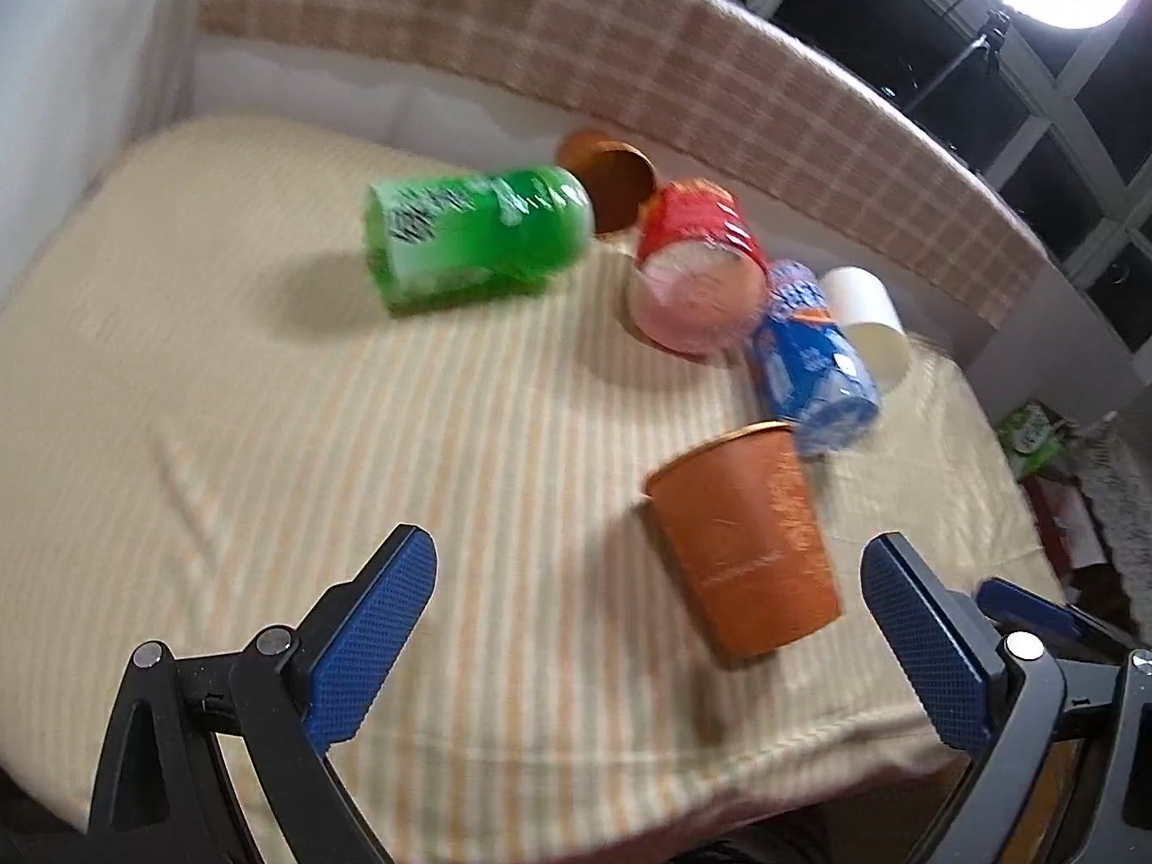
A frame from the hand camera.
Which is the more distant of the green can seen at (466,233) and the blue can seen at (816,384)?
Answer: The blue can.
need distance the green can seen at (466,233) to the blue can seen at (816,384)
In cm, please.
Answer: 20.2 cm.
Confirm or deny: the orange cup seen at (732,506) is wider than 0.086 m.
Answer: No.
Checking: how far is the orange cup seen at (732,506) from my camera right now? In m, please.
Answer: 0.189 m.
